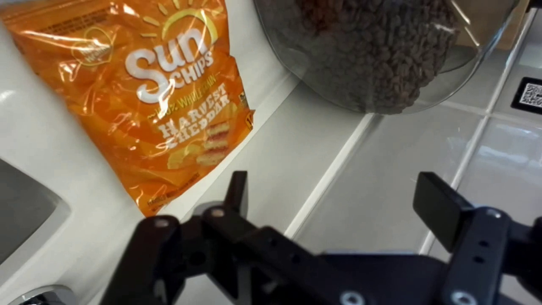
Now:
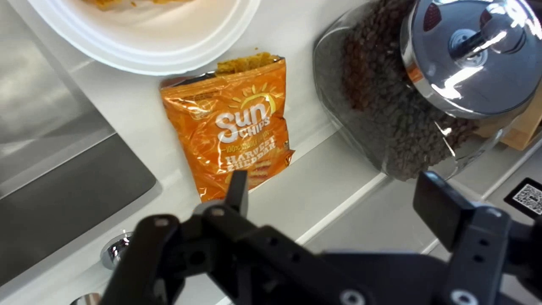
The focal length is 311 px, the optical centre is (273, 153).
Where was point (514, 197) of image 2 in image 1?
[521, 101]
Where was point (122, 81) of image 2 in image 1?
out of view
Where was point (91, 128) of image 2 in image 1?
out of view
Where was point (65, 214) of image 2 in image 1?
out of view
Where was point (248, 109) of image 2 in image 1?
[175, 39]
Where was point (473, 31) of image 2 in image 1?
out of view
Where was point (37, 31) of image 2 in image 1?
out of view
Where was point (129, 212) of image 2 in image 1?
[25, 257]
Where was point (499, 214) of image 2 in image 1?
on the gripper
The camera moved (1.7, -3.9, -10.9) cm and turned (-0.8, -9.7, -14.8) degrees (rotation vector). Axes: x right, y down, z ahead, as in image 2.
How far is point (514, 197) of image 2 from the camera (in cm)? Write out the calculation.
Match in image 1: (521, 101)
Lens distortion: small
Without the rotation = (521, 101) rotated by (0.8, 9.7, 14.8) degrees = (629, 171)
Parallax in x = 629 − 514 = 115 px
Pixels from centre = 629 − 273 = 356 px
Depth = (focal length × move right − pixels from centre × move ahead) ÷ parallax = (311 × 1.7 − 356 × (-10.9)) ÷ 115 = (528.7 − (-3880.4)) ÷ 115 = 4409.1 ÷ 115 = 38.3 cm
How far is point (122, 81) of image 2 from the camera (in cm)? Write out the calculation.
Match in image 1: out of view, so can't triangulate
Depth ≈ 26.5 cm
